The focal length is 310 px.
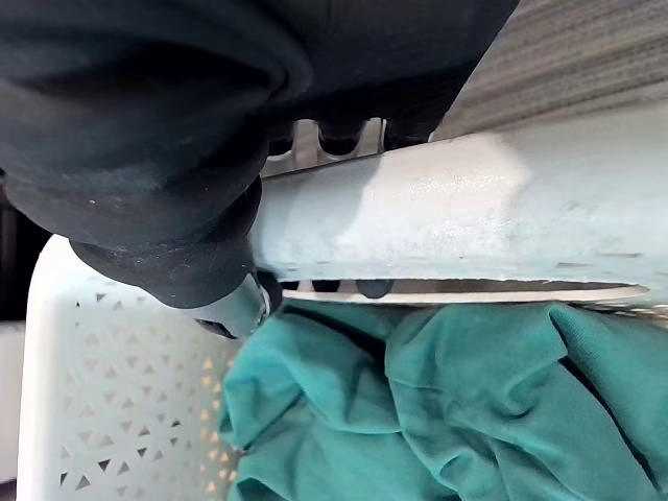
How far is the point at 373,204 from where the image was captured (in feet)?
0.237

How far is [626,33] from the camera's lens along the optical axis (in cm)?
44.2

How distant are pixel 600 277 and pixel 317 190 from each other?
0.211ft

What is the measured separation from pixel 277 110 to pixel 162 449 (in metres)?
0.171

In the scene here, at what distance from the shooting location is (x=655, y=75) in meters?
0.424

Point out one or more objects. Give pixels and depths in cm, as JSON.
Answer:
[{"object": "teal clothes", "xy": [418, 419], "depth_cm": 12.5}]

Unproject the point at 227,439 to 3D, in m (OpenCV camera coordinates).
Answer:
(-0.057, 0.104, 0.185)

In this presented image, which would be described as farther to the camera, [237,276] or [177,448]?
[177,448]

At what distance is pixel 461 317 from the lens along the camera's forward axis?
127 mm

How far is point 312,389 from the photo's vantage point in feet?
0.473

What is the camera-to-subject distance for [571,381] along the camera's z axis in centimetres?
10.6

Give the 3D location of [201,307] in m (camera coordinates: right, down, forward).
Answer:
(-0.027, 0.010, 0.070)

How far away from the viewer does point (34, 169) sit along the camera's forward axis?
0.127ft

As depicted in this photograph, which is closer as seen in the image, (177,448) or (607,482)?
(607,482)

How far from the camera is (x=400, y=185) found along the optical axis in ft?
0.228

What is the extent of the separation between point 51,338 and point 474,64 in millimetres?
156

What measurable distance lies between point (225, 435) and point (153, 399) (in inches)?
2.05

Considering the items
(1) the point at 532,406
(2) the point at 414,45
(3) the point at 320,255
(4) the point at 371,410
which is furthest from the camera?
(4) the point at 371,410
